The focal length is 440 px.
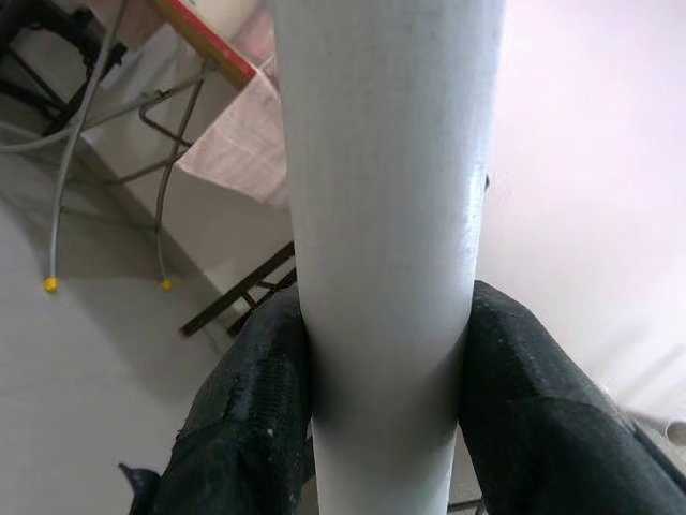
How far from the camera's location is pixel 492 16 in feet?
0.19

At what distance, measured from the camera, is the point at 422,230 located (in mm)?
63

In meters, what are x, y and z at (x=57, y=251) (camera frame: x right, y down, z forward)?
(-0.698, -0.023, 1.042)

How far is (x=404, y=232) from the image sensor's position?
6.3 cm

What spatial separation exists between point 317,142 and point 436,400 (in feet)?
0.16

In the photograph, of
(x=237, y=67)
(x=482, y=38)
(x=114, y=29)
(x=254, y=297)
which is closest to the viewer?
(x=482, y=38)

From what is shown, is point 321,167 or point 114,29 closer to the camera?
point 321,167

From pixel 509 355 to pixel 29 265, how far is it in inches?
44.68

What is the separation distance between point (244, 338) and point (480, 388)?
0.136 feet

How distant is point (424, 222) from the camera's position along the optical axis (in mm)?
63

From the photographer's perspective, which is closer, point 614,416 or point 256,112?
point 614,416

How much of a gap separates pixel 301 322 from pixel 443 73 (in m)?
0.05

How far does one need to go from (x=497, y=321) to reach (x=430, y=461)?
3.4 centimetres

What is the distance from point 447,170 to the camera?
6.1 centimetres

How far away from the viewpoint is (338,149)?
6.0 cm

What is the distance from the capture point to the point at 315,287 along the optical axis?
0.07 metres

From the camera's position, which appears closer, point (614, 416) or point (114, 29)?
point (614, 416)

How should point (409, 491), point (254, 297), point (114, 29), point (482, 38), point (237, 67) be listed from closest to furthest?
point (482, 38), point (409, 491), point (237, 67), point (114, 29), point (254, 297)

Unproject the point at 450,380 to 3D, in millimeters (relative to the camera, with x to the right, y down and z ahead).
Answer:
(19, 22, 79)

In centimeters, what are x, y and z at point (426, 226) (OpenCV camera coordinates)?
(1.1, -0.5, 6.3)

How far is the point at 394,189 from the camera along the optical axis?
0.06m

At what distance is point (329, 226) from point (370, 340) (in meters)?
0.02

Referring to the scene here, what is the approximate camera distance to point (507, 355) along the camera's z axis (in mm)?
68
